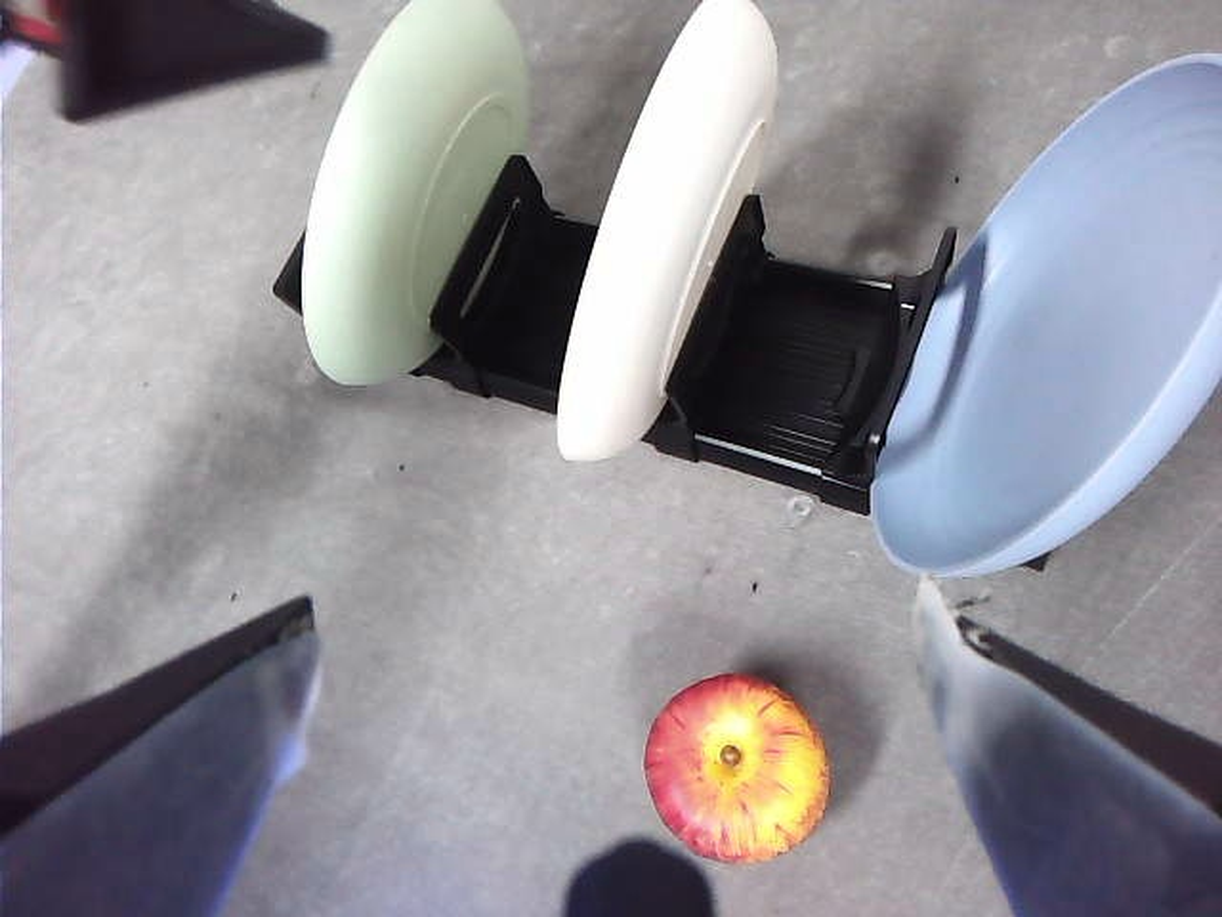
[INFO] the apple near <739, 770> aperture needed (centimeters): 6.8
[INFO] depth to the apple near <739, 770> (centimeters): 32.5
